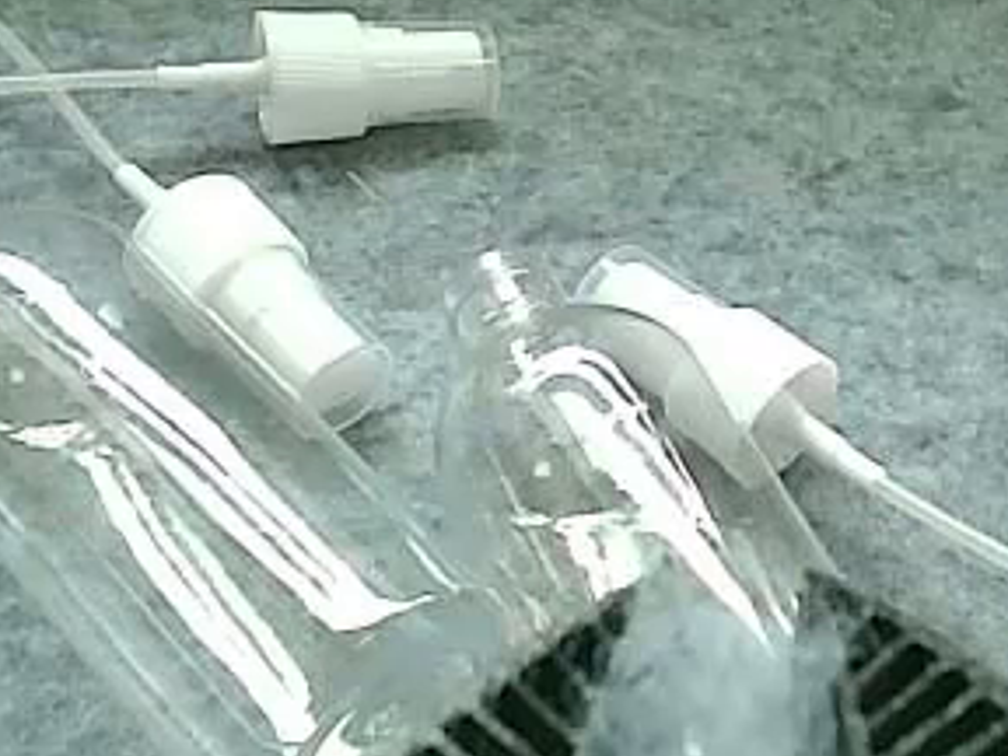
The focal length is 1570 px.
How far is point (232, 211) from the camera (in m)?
0.24
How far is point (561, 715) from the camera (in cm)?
12.0
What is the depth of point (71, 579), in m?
0.22
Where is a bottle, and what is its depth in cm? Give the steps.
Position in the image: (215, 551)
Endpoints: (21, 582), (250, 393)
Span in pixels = √((250 - 21)² + (582 - 393)²) = 297 px
True span ≈ 4.2 cm
Distance from the camera = focal length × true span / span in pixels = 1570 × 4.2 / 297 = 22.2 cm
